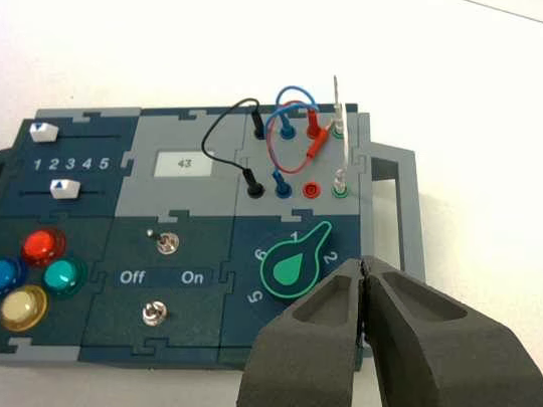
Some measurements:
Going by the picture, should the green button at column 61, row 272 be shifted right or left to make it more off-centre?
Options: left | right
left
Would the green button at column 61, row 272 have to move leftward in the picture to reach its centre?
Options: no | yes
no
